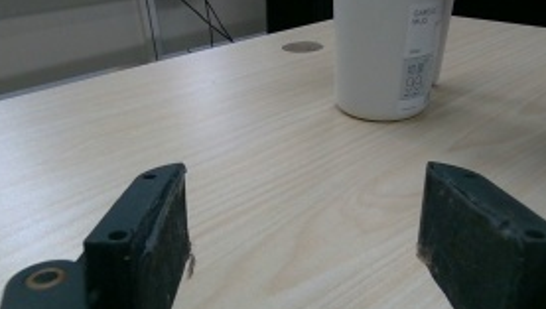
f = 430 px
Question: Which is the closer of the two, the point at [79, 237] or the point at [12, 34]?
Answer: point at [79, 237]

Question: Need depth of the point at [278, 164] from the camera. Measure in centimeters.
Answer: 26.3

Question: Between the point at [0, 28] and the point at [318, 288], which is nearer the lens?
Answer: point at [318, 288]

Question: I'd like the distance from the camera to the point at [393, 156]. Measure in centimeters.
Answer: 26.4

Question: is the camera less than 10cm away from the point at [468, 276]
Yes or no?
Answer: Yes

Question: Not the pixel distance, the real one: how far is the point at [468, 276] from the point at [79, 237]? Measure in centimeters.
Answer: 18.3

